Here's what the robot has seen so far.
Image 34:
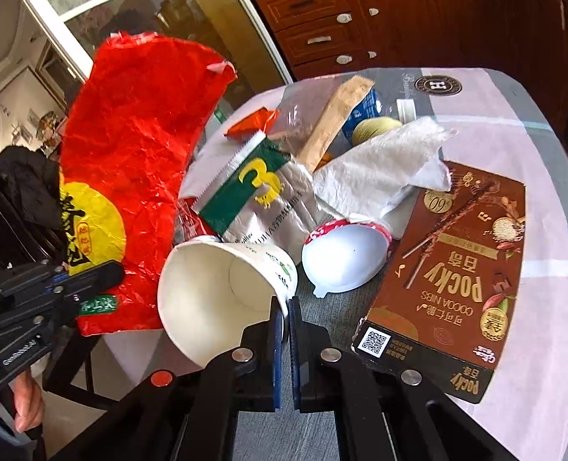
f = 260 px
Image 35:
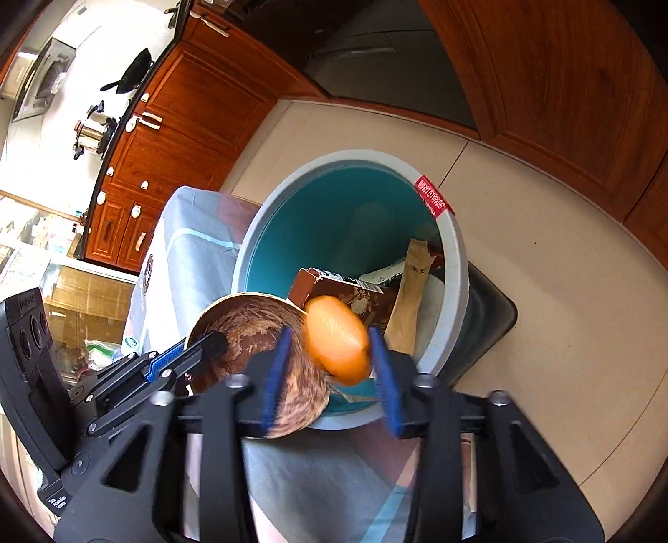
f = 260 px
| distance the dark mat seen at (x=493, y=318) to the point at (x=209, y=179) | 135 cm |
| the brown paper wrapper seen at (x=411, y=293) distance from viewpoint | 28 cm |
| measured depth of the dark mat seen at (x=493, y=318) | 37 cm |
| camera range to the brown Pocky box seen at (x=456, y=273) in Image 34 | 15 cm |
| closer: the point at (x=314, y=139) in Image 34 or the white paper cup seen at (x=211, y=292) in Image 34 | the white paper cup seen at (x=211, y=292) in Image 34 |
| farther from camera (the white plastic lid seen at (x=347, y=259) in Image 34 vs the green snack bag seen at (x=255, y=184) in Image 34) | the green snack bag |
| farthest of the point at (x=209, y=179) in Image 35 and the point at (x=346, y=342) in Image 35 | the point at (x=209, y=179) in Image 35 |
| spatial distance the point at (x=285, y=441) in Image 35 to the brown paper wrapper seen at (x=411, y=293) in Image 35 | 20 cm |
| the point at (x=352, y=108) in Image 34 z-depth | 21 cm |
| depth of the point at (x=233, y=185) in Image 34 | 25 cm |
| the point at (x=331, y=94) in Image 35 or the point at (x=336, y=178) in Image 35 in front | the point at (x=336, y=178) in Image 35 |
